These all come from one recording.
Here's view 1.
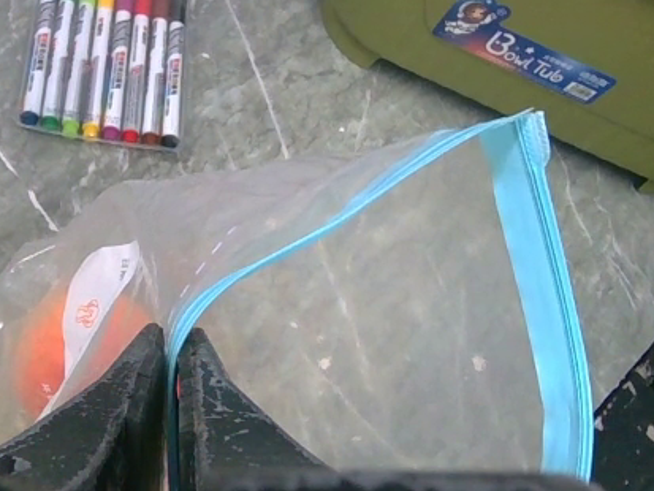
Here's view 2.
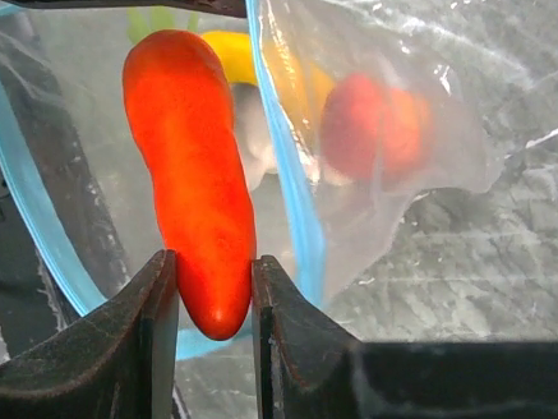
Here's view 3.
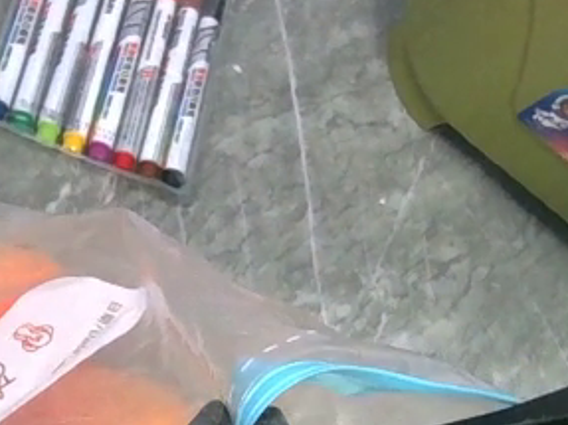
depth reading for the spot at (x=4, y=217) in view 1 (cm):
36
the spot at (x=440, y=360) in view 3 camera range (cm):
46
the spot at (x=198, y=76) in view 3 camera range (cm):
44
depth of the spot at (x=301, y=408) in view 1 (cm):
39
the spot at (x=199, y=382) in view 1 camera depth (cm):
11
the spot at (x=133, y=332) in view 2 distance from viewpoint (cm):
9
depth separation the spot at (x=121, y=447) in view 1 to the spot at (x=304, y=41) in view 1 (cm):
43
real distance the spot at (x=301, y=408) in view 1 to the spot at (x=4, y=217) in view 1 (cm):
20
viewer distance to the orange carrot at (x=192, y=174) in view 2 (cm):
15
